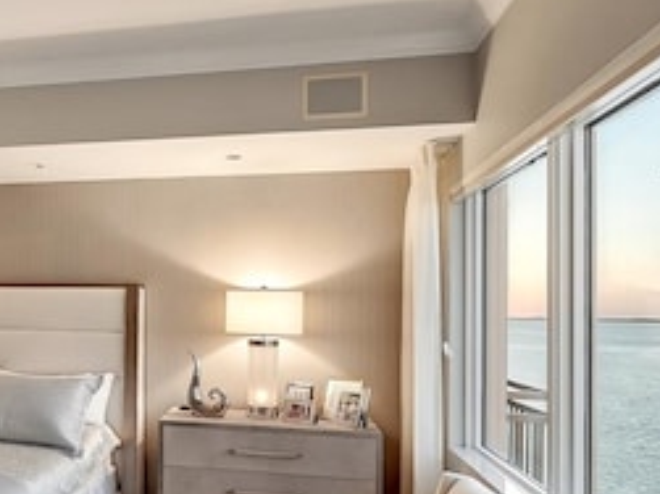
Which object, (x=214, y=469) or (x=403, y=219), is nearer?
(x=214, y=469)

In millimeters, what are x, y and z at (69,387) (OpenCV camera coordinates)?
(-1372, 743, 3208)

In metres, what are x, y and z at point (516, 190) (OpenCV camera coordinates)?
(0.76, -0.24, 3.23)

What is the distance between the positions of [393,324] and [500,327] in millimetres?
834

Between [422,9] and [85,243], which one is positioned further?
[85,243]

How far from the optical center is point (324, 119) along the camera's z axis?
329cm

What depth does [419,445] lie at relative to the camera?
3.51 meters

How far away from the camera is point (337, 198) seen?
411 cm

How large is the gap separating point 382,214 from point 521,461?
160 cm

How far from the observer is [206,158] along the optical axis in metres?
3.70

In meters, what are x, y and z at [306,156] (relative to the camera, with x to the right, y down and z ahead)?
(-0.17, -0.50, 3.78)

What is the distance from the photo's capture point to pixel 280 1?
2.84 meters

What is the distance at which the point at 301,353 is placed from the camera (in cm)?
404

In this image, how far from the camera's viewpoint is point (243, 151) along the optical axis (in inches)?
141

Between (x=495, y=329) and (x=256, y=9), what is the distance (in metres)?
1.86

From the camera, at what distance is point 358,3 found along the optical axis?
116 inches

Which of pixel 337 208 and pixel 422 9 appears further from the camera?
pixel 337 208

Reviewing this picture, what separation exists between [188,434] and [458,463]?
1348mm

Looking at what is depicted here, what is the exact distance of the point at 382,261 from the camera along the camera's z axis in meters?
4.09

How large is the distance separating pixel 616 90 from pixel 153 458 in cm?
315

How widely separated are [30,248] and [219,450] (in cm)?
183
